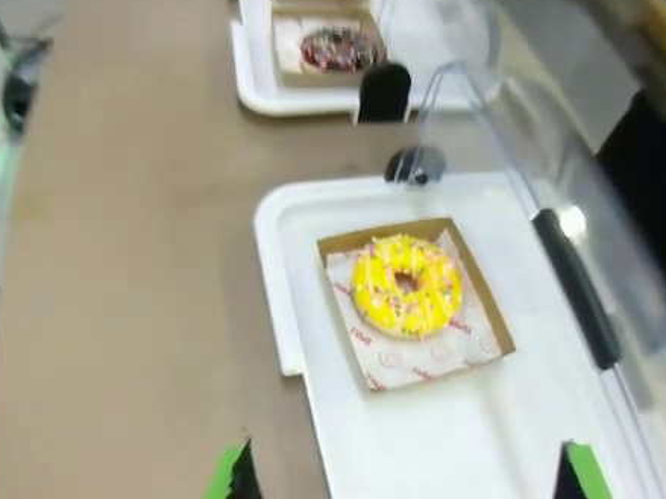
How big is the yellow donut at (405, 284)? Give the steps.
Physical span ≈ 9.1 cm
Opposite edges: (352, 286), (460, 286)
Apparent span = 460 − 352 = 108 px
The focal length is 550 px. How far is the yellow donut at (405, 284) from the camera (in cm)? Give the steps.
Distance from the camera = focal length × physical span / apparent span = 550 × 9.1 / 108 = 46.3 cm
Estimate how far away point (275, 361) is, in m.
0.43
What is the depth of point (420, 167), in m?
0.49
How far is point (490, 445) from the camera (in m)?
0.42
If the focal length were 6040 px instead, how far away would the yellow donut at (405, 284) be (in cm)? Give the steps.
Distance from the camera = focal length × physical span / apparent span = 6040 × 9.1 / 108 = 508.9 cm
